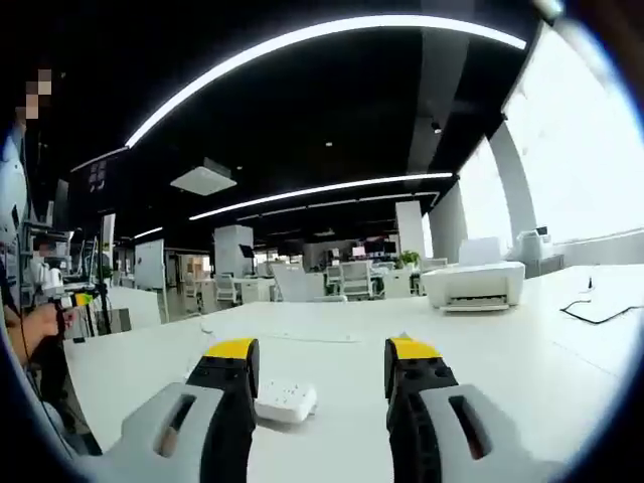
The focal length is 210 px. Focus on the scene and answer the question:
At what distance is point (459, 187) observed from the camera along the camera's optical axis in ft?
12.486

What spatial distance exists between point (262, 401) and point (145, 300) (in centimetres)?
217.3

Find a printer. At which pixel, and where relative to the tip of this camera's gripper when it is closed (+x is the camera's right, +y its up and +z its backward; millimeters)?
(473,285), offset (544, -92, -494)

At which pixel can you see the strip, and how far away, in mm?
(285, 399), 217 mm

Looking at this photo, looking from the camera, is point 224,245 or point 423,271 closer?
point 423,271

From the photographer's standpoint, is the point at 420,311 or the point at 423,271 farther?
the point at 423,271

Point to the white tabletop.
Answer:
[523, 342]

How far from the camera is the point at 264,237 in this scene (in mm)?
6166

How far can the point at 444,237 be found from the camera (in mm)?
5198

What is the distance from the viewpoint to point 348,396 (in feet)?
0.875

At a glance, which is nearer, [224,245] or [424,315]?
[424,315]

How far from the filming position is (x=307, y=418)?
0.710ft

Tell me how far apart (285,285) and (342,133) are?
228.9 centimetres

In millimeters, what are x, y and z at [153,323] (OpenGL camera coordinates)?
(-1728, -808, -1559)

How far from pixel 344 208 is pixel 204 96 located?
4592 mm

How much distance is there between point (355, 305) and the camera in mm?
1047

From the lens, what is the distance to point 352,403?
0.249 m

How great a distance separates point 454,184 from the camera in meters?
4.097

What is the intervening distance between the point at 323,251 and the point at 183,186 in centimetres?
395.2

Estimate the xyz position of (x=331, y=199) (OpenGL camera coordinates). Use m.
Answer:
(0.258, 1.170, -5.402)
